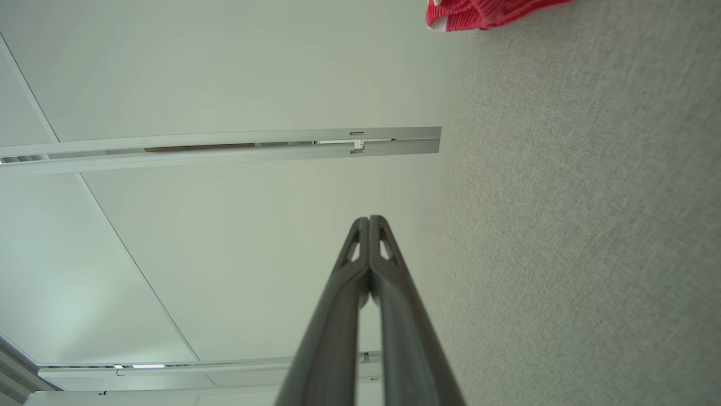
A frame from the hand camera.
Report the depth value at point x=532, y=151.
19.5 cm
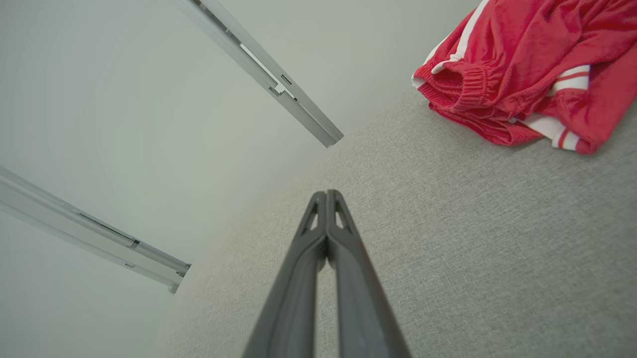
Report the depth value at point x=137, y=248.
115.0 cm
